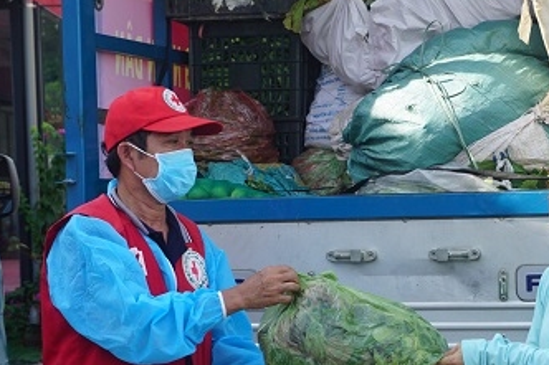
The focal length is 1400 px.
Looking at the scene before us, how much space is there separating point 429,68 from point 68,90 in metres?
1.22

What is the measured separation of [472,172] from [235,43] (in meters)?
1.23

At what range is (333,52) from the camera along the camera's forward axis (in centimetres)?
506

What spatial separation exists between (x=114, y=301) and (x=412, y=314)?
86 cm

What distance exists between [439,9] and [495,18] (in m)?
0.20

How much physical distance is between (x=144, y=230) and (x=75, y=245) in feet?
0.81

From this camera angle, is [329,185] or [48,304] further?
[329,185]

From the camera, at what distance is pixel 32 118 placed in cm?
1361

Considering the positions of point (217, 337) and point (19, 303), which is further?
point (19, 303)

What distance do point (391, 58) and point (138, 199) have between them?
162 centimetres

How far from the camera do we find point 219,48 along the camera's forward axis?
5357 millimetres

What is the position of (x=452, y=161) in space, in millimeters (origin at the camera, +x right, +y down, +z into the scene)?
(597, -72, 4669)

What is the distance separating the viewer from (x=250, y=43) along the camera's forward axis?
5297mm

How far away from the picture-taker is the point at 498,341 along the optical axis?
3382mm

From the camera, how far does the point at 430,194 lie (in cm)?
422

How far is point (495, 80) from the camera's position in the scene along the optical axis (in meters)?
4.63

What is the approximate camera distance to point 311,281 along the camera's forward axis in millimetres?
3649

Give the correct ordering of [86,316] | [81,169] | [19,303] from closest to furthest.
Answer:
[86,316], [81,169], [19,303]

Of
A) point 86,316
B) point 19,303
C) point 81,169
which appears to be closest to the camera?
point 86,316

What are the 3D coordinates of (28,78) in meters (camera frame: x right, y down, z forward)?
(-2.37, -1.00, 13.60)

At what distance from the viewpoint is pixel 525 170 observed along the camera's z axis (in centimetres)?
462

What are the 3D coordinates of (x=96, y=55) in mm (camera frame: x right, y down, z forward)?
(-596, -427, 4722)

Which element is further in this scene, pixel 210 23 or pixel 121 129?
pixel 210 23
